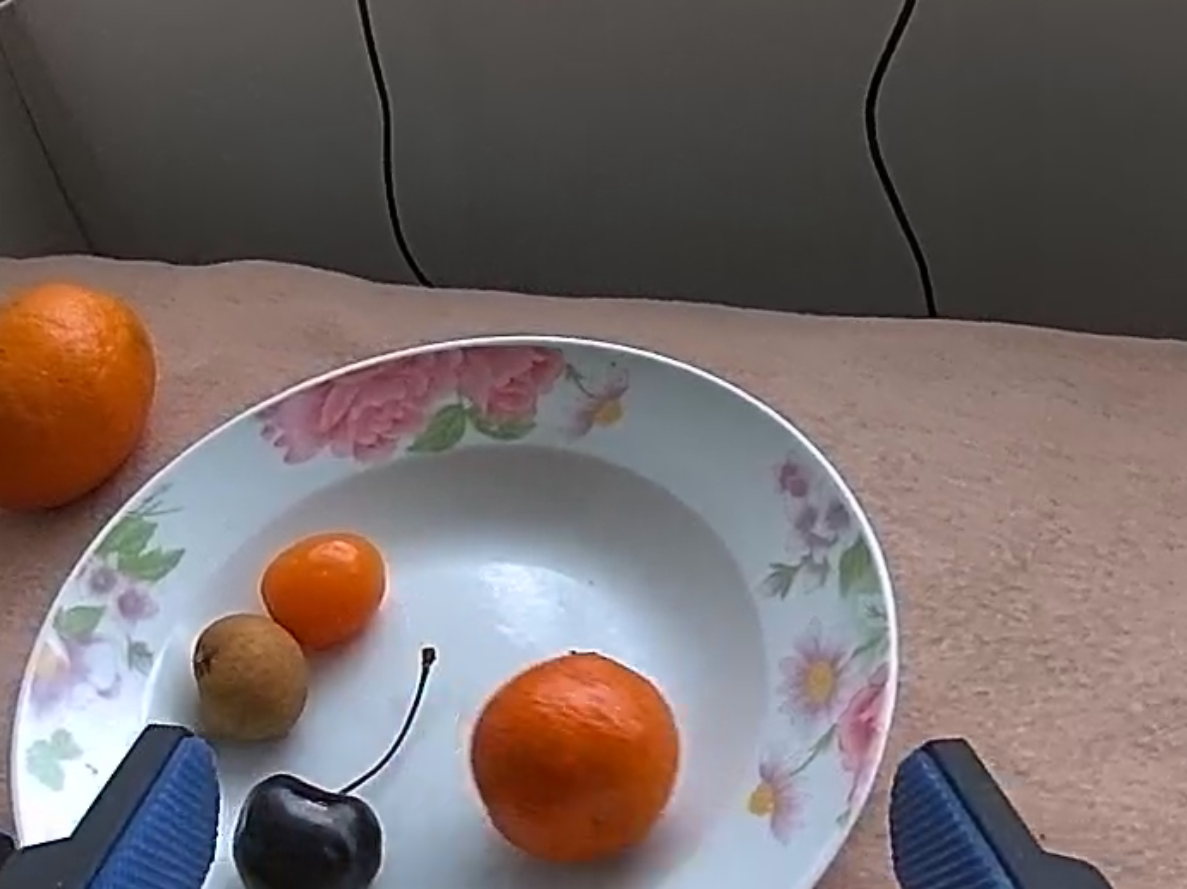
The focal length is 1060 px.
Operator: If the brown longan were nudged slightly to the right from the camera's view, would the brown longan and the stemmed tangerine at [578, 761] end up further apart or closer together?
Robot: Closer together.
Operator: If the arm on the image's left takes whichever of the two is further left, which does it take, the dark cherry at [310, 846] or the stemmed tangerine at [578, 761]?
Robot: The dark cherry.
